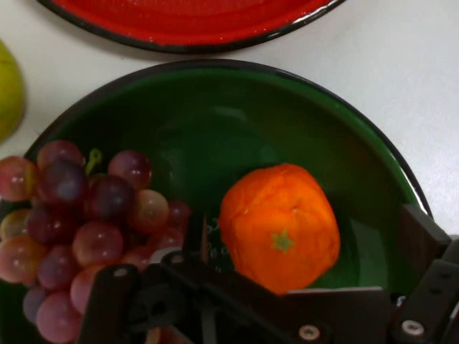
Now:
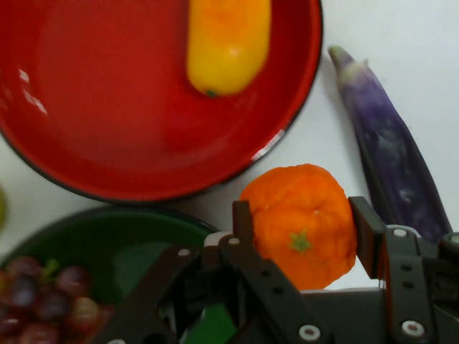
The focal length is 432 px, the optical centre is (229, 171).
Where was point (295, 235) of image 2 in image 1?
moved
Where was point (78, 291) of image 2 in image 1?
[139, 181]
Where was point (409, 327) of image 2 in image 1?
on the gripper
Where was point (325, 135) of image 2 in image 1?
out of view
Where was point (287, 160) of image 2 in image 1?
out of view
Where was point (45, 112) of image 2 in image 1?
out of view
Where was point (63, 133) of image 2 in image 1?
out of view
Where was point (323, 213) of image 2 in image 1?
moved
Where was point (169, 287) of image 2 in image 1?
on the gripper
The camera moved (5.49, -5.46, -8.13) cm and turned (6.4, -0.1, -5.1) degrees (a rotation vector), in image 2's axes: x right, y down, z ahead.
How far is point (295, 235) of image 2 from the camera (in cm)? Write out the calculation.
Same point in image 1: it moved, so can't triangulate
Estimated depth ≈ 17.1 cm
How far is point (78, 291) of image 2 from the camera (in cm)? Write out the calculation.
Same point in image 1: (139, 181)
Lens distortion: small
Corrected for the turn = (139, 181) rotated by (-6.4, 0.1, 5.1) degrees = (136, 221)
Shift in y = 221 - 291 = -70 px
Pixels from centre = 221 - 171 = 50 px
Depth = (focal length × move down - pixels from centre × move ahead) / shift = (432 × (-5.46) - 50 × (-8.13)) / (-70) = (-2358.72 - (-406.5)) / (-70) = -1952.22 / (-70) = 27.9 cm
